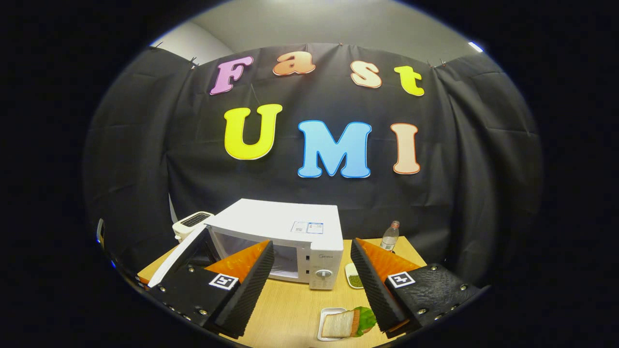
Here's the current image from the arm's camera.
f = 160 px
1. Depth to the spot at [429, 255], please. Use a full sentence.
The scene depth at the spot at [429, 255] is 0.655 m.
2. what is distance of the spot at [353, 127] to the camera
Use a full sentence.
The camera is separated from the spot at [353, 127] by 0.691 m.
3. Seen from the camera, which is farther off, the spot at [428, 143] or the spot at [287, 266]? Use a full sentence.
Between the spot at [287, 266] and the spot at [428, 143], the one that lies farther from the camera is the spot at [428, 143].
